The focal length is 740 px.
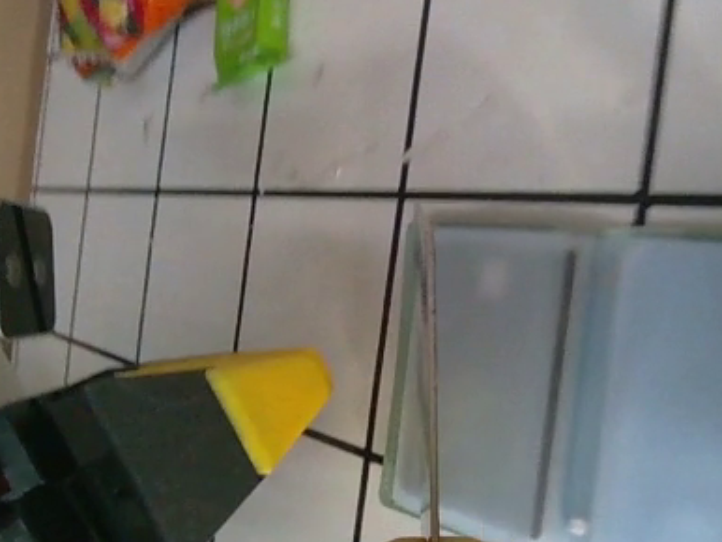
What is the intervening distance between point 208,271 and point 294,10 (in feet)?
0.44

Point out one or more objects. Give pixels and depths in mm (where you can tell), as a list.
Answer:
- credit card [433, 376]
- open card holder [721, 399]: 175 mm

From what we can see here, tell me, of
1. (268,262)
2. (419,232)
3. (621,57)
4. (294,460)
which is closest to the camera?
(621,57)

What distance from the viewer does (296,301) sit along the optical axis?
0.32 m

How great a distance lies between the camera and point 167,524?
8.32 inches

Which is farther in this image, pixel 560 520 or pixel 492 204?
pixel 492 204

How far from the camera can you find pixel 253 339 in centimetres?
34.6

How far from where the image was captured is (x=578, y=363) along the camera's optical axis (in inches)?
8.03

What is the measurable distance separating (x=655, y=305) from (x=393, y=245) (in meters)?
0.12

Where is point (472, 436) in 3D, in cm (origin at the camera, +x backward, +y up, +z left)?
(-23.0, -5.2, -3.5)

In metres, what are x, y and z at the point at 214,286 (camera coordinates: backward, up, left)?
(-0.376, -0.008, 0.073)

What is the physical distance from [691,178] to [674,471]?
3.12 inches

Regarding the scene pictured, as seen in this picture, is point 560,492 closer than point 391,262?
Yes

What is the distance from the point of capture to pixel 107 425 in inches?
8.42

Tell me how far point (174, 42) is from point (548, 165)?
275 millimetres

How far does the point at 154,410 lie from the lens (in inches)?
8.40

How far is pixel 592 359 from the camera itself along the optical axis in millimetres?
201

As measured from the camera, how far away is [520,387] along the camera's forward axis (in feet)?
0.71
